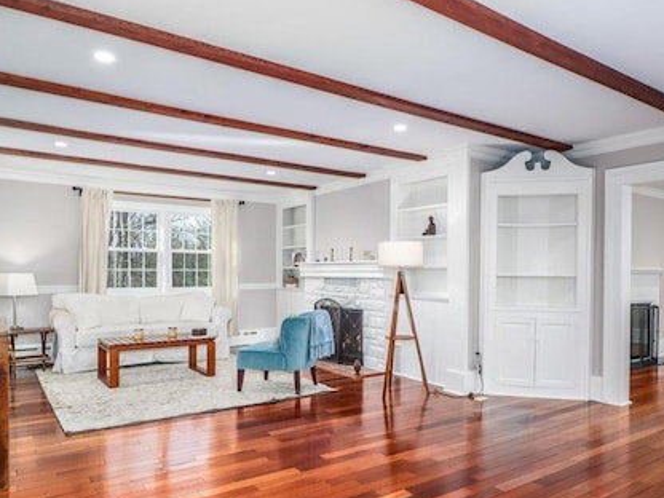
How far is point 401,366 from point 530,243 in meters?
2.09

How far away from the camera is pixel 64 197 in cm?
750

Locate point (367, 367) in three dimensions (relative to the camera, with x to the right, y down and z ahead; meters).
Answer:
(0.47, 1.52, 6.68)

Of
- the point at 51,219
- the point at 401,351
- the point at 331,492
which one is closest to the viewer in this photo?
the point at 331,492

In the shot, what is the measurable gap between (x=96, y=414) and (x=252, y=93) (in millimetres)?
2885

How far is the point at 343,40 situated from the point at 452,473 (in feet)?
8.57

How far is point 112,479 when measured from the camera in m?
3.12

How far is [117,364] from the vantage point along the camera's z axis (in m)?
5.47

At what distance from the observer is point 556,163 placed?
520cm

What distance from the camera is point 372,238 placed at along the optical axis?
6934mm

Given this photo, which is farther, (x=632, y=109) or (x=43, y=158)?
(x=43, y=158)

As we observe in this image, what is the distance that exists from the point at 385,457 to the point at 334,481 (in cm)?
51

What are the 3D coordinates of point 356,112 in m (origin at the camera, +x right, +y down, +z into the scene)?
(0.21, -1.10, 4.39)

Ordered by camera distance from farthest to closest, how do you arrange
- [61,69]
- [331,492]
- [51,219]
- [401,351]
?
1. [51,219]
2. [401,351]
3. [61,69]
4. [331,492]

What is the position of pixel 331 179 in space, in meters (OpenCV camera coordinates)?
(0.01, -0.96, 7.56)

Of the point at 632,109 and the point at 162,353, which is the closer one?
the point at 632,109

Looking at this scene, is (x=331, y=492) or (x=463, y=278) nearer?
(x=331, y=492)

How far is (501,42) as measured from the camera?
2886mm

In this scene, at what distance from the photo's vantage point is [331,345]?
222 inches

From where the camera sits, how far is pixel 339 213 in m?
7.67

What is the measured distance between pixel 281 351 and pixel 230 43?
9.81 ft

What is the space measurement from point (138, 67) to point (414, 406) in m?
3.48

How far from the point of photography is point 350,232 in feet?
24.2
